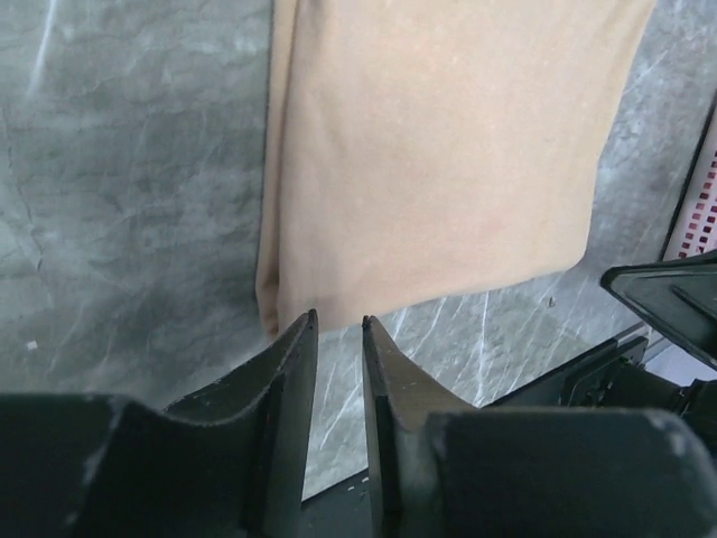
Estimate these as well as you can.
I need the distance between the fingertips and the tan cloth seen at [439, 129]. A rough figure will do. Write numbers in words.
Ninety-nine millimetres
